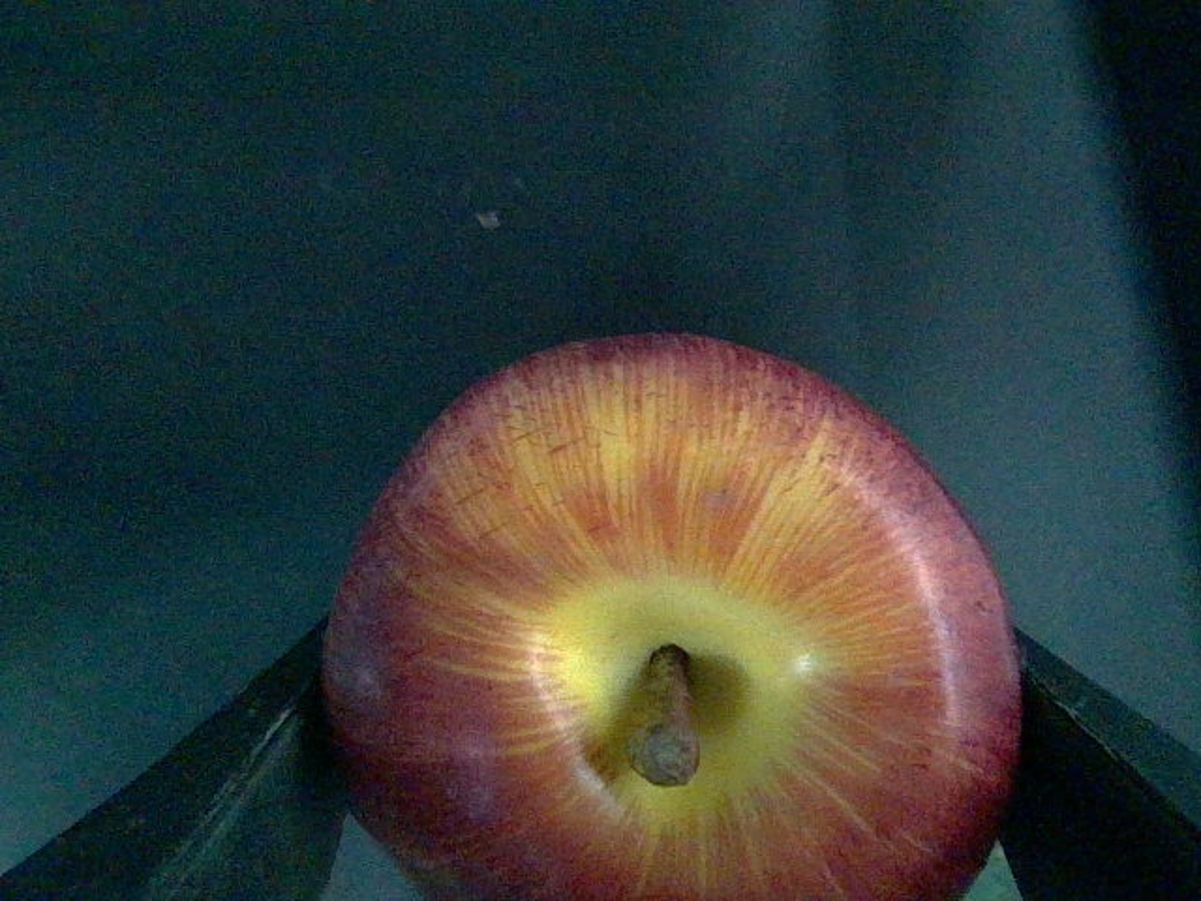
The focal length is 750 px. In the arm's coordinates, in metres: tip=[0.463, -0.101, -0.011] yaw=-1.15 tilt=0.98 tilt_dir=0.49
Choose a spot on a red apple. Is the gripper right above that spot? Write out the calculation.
Red apple: pixel (668, 637)
Going straight down, the gripper lands at: (659, 627)
Error right in the picture ~ 0.001 m
Error up in the picture ~ -0.008 m
Picture right, in the arm's axes = (cos(yaw), sin(yaw)) = (cos(-1.15), sin(-1.15)) = (0.408, -0.913)
Picture up, in the arm's axes = (-sin(yaw), cos(yaw)) = (0.913, 0.408)
Move = error right * picture right + error up * picture up = 0.001 * (0.408, -0.913) + (-0.008) * (0.913, 0.408) = (-0.007, -0.004) m
Goal = tip + move = (0.463, -0.101) + (-0.007, -0.004) = (0.456, -0.105) m
Length of the move = sqrt((-0.007)**2 + (-0.004)**2) = 0.008 m
Lined up (within 0.02 m)? 0.008 < 0.02, so yes
